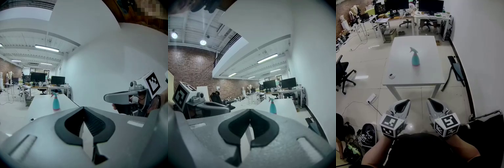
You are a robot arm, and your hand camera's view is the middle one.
How far would I have to move to get from pixel x=231, y=96 to the bottle @ x=273, y=107 in a straight line? Reply in plain English.
Answer: It comes to 510 cm.
depth check: pixel x=284, y=70 vs the bottle @ x=273, y=107, which is farther
Reply in plain English.
Answer: Pixel x=284, y=70 is more distant.
how far away is pixel x=231, y=96 from the camera in this shot
Reply in plain English.
Answer: Around 487 cm.
What's the depth to pixel x=248, y=53? Reply in plain English.
Answer: It's about 225 cm away.
Looking at this photo, what's the depth of pixel x=295, y=72? Reply in plain English.
Answer: Roughly 207 cm.
Which is further off, pixel x=247, y=61 or pixel x=271, y=44? Reply in plain English.
Answer: pixel x=247, y=61
If I drew a straight line from pixel x=248, y=53 to pixel x=247, y=61, how long would it be? Reply in plain English.
Answer: The distance is about 101 cm.
what is distance of pixel x=236, y=67 to the camera
Reply in plain English.
Answer: The depth is 381 cm.
